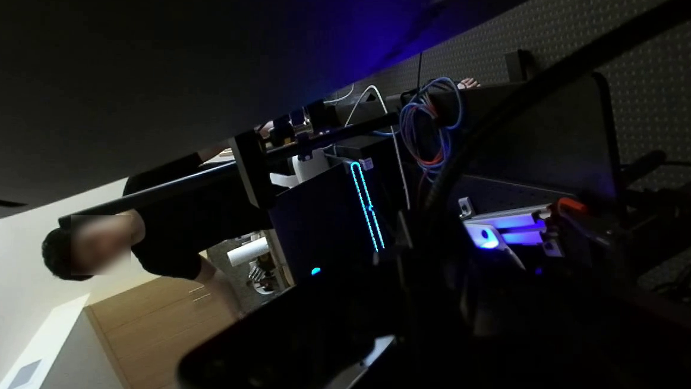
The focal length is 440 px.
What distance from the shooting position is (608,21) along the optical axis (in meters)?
1.24

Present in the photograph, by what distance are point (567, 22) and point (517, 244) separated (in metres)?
1.02

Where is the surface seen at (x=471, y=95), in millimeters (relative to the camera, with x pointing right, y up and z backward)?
(212, 167, -728)

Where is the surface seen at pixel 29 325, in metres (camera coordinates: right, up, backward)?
(-1.818, -0.754, -2.555)

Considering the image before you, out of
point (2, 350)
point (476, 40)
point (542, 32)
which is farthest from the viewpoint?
point (2, 350)

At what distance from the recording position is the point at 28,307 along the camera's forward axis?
2.56 m

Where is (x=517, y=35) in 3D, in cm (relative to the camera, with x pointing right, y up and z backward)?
(62.5, 57.7, -155.9)

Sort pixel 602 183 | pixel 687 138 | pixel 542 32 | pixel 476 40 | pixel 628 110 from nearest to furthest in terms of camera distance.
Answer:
pixel 602 183 < pixel 687 138 < pixel 628 110 < pixel 542 32 < pixel 476 40

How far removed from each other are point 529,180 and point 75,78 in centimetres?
66.1

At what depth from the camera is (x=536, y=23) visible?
4.834 feet

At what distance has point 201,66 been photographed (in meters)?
0.13

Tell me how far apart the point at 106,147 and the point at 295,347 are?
0.13 meters

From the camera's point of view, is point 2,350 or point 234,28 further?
point 2,350

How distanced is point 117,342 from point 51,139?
2.89 meters

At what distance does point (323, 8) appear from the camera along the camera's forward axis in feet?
0.41

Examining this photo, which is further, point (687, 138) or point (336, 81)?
point (687, 138)

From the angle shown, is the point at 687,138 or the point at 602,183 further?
the point at 687,138

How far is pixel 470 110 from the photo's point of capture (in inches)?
29.29

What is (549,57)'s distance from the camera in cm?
145.5

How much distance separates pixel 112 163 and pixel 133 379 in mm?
2923

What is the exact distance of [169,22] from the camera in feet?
0.34

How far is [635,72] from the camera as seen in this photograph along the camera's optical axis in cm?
120.4

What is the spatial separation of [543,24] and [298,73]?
1.53 m
